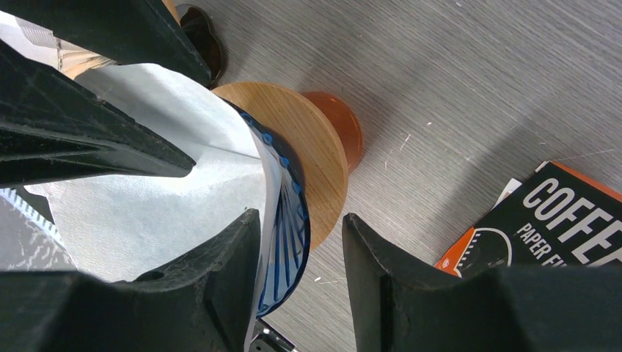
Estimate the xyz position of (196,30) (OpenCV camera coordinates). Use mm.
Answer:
(-103, -138, 292)

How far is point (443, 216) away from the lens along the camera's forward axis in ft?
0.938

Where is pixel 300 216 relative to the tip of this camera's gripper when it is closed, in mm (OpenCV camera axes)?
(0, -2, -13)

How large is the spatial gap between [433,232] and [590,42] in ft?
0.598

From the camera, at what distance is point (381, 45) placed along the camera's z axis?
261 millimetres

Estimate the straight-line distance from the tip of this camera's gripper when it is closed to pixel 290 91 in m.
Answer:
0.062

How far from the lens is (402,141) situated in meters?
0.277

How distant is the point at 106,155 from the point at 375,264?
0.095 meters

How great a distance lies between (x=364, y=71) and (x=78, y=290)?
26.8cm

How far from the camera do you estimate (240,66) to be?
300 millimetres

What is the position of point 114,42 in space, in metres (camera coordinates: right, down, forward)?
(-0.073, -0.052, 0.120)

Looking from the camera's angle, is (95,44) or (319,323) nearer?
(95,44)

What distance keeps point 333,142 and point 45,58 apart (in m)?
0.150

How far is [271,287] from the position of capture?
0.446ft

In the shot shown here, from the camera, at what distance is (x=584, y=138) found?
0.239 metres

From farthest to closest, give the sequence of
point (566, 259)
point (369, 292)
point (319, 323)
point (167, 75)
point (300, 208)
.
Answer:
1. point (319, 323)
2. point (566, 259)
3. point (300, 208)
4. point (167, 75)
5. point (369, 292)

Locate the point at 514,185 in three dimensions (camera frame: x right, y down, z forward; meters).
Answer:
(0.171, 0.004, 0.259)

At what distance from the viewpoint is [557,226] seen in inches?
7.68

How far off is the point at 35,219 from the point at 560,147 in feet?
2.037

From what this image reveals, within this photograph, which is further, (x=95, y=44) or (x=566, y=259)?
(x=566, y=259)

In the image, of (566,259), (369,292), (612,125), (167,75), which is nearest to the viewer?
(369,292)

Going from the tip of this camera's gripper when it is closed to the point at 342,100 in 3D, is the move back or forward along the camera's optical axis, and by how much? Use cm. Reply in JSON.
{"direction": "forward", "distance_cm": 13.3}

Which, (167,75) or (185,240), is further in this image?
(185,240)

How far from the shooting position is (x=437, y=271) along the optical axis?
0.077 metres

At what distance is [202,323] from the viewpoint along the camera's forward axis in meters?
0.065

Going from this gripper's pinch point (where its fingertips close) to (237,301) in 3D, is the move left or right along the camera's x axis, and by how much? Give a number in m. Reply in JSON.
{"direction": "left", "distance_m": 0.018}

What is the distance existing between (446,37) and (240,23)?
0.178 meters
